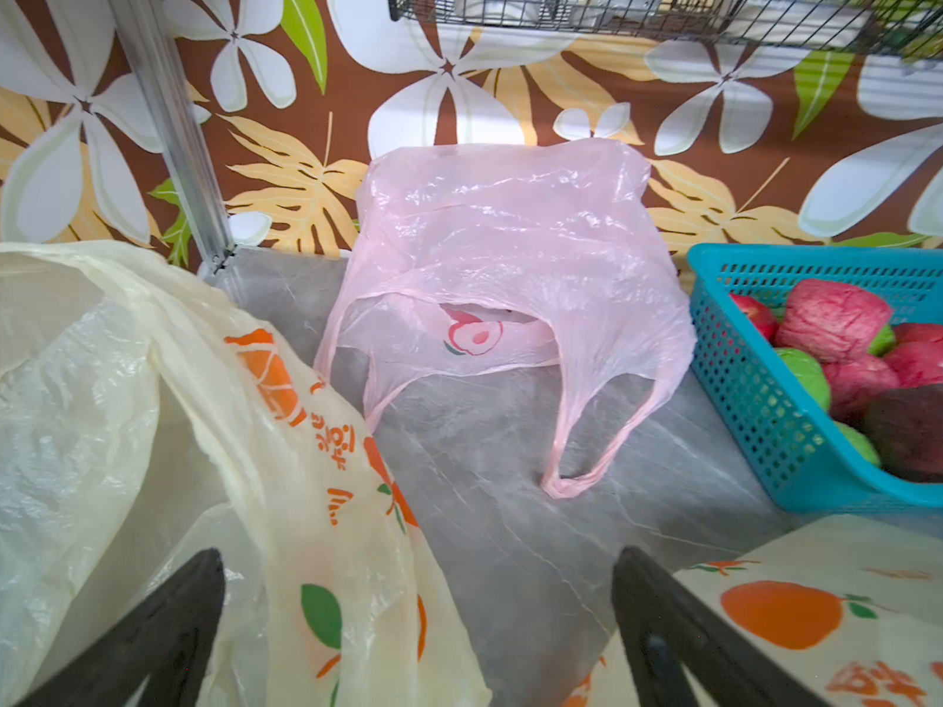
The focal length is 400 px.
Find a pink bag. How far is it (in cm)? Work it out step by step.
Location: (510, 266)
Edge pixels: (350, 259), (693, 346)
Size in pixels = √((693 − 350)² + (346 − 259)²) = 354 px
Actual size ≈ 33.3 cm
Distance from the camera = focal length × actual size / size in pixels = 400 × 33.3 / 354 = 37.6 cm
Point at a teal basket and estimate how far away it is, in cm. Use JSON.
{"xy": [813, 472], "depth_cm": 29.5}
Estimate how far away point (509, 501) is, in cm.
33.5
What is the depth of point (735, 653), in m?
0.064
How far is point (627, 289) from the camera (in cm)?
37.6
